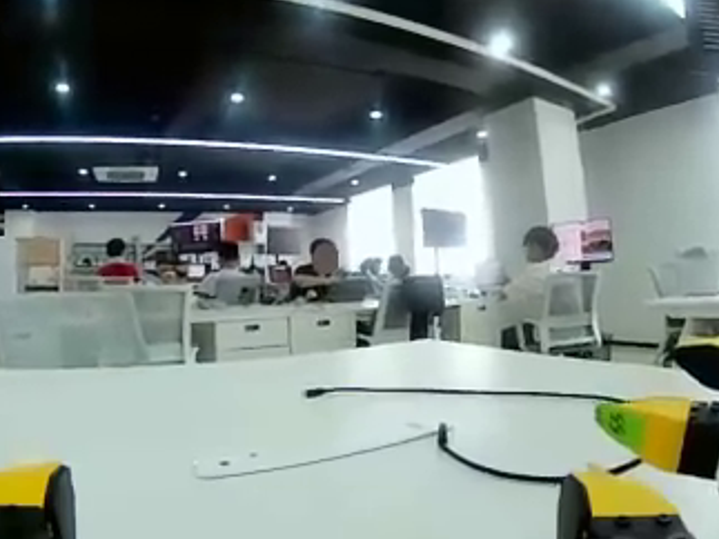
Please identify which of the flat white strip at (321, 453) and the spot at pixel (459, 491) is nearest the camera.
It looks like the spot at pixel (459, 491) is nearer.

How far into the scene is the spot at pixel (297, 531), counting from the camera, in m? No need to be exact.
That's 0.31 meters.

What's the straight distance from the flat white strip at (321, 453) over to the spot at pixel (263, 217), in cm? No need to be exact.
Roughly 578 centimeters.

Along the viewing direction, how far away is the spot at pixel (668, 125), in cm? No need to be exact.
I'd say 440 centimeters.

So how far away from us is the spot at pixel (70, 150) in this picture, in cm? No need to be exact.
Close to 467 centimeters.

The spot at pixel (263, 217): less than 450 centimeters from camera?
Nope

